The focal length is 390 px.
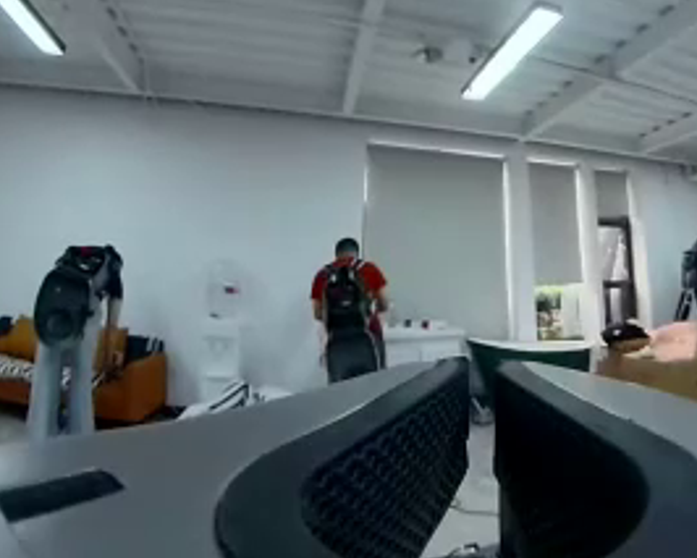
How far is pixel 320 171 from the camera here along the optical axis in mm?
3480

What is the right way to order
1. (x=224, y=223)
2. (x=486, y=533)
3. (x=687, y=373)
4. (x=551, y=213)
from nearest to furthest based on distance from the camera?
(x=486, y=533), (x=687, y=373), (x=224, y=223), (x=551, y=213)

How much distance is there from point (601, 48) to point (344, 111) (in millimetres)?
2222

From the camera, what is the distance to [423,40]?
238.7 cm

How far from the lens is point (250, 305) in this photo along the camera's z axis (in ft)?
11.254

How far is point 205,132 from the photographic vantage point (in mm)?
3378

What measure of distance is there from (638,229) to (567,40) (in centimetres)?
279.6

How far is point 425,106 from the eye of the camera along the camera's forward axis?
339.8 cm

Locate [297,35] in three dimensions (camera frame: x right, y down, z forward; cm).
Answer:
(-45.8, -167.7, 254.6)

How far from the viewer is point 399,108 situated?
338.2 centimetres

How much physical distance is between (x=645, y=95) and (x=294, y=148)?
3.305 m

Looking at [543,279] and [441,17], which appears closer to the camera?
[441,17]

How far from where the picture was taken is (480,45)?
2.366 metres

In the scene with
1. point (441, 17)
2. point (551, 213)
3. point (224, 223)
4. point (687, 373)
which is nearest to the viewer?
point (441, 17)

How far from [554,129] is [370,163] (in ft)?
6.573

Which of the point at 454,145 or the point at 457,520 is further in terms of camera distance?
the point at 454,145

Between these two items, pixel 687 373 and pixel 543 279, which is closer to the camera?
pixel 687 373

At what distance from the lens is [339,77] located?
10.146 feet

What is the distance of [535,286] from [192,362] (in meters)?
3.252

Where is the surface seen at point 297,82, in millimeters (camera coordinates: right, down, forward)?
(-520, -1655, 3252)

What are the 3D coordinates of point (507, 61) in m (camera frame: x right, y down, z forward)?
(0.919, -1.314, 2.021)

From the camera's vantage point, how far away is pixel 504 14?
1986 millimetres

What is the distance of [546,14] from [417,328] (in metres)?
2.610
